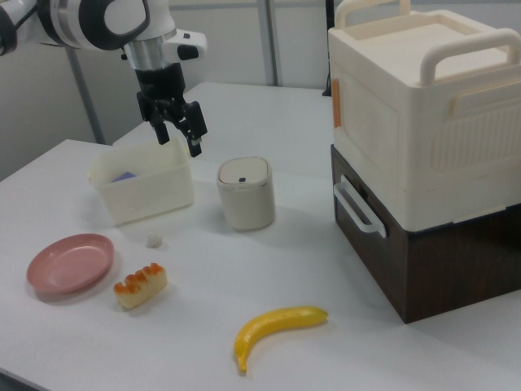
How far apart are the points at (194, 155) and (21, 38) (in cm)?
32.2
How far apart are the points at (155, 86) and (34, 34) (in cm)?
18.9
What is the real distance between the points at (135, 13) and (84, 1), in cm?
7.2
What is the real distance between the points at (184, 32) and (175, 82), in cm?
8.3
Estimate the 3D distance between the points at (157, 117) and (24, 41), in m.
0.248
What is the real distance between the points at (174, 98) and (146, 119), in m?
0.118
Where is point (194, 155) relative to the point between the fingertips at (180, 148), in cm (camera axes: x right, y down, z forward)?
3.0, 1.6, -3.6
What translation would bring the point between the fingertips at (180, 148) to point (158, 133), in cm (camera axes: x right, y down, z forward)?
-4.2, -2.8, 0.7
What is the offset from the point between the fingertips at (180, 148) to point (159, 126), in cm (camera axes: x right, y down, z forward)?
-4.0, -4.1, 0.5
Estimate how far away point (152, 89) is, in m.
0.809
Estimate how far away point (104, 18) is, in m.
0.661
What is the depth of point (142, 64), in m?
0.779
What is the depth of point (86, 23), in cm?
65.9
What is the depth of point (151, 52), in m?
0.767
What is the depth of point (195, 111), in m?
0.825
